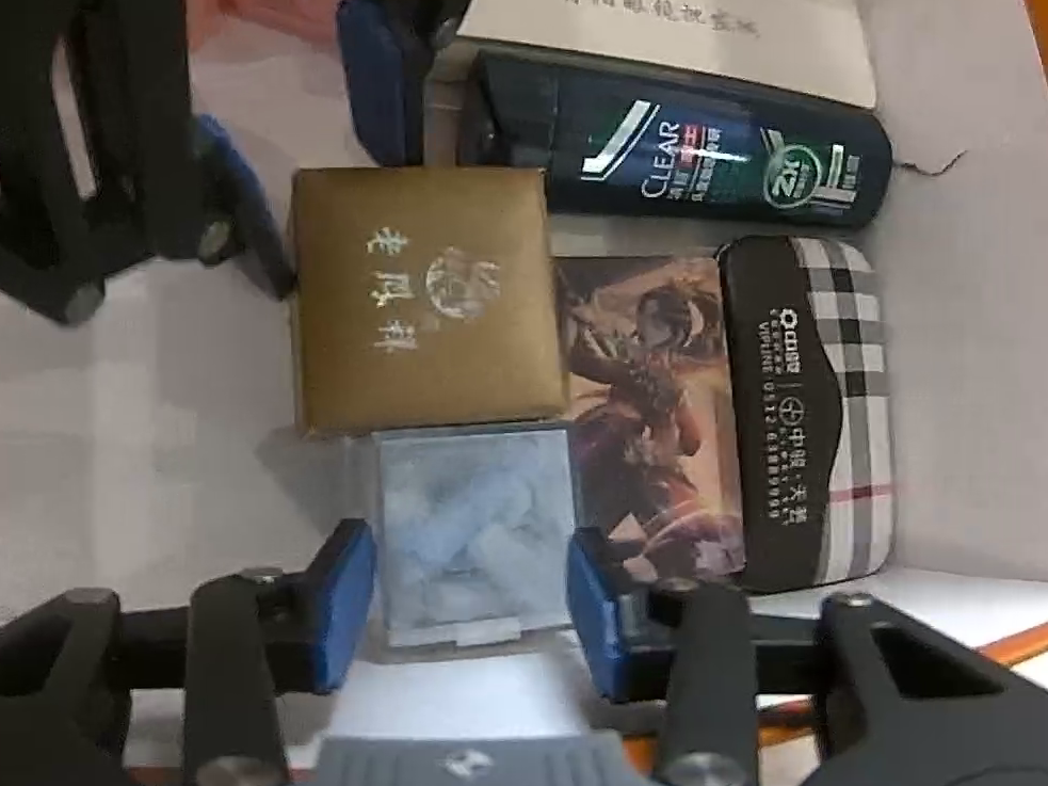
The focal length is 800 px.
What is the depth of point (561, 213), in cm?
21.2
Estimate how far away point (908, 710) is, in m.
0.061
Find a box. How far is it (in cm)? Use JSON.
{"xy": [424, 271], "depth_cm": 13.8}
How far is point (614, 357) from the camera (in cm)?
19.5
